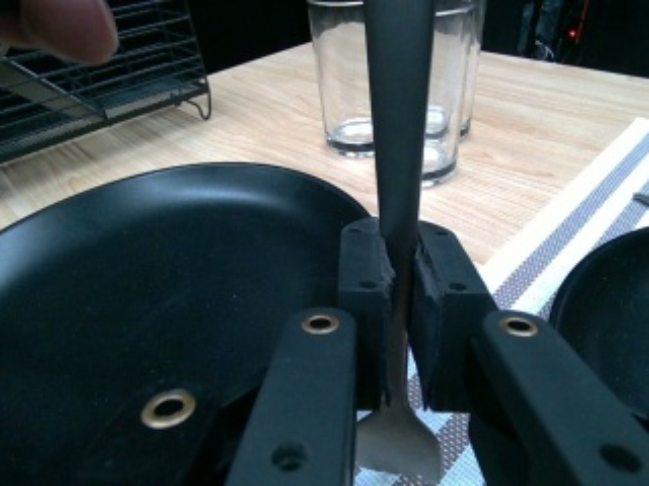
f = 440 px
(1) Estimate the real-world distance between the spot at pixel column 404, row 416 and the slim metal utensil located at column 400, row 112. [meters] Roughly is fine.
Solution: 0.08 meters.
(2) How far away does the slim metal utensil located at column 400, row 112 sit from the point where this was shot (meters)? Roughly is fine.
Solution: 0.07 meters.
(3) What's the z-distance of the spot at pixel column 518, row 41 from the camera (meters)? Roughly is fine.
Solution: 1.39 meters.
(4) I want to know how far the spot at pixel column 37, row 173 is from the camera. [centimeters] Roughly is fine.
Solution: 38 centimeters.
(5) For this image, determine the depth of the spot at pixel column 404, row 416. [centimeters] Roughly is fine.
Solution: 11 centimeters.
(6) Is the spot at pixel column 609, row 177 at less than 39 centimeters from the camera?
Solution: Yes.
